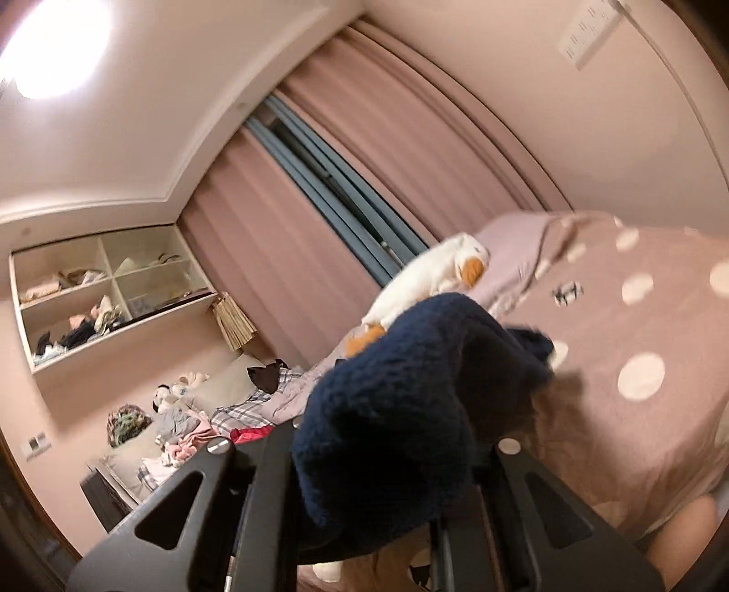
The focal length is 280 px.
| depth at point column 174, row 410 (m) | 1.11 |
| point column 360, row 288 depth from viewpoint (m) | 1.81 |
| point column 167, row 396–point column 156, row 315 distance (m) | 0.53 |
